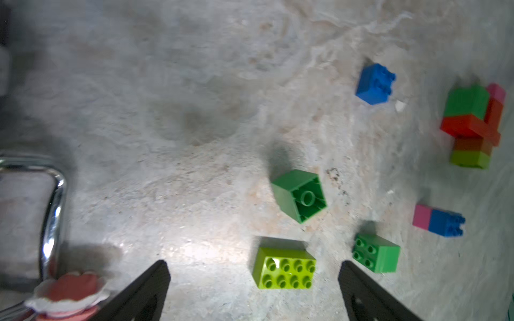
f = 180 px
Before approaching the green brick at pixel column 284, row 269, the arm must first move 3 cm right and 9 cm down.
Using the gripper's own axes, the move from the fingertips to the blue brick at pixel column 373, row 88 is 14 cm right, 7 cm up and 16 cm forward.
Seen from the wrist camera, the pink brick at pixel column 423, row 211 is offset from the fingertips by 25 cm right.
The remaining forward travel before the fingers are even with the pink brick at pixel column 423, row 211 is 15 cm.
